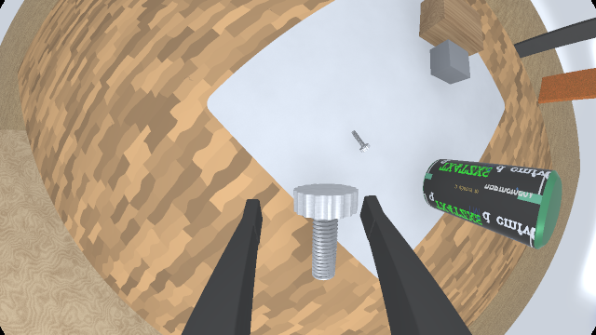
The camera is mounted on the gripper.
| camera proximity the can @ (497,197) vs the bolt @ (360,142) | The can. |
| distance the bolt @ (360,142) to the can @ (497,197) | 12 cm. |
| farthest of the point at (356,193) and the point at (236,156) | The point at (236,156). |
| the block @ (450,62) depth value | 15 cm. |
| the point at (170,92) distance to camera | 16 cm. |
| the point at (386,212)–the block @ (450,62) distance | 16 cm. |
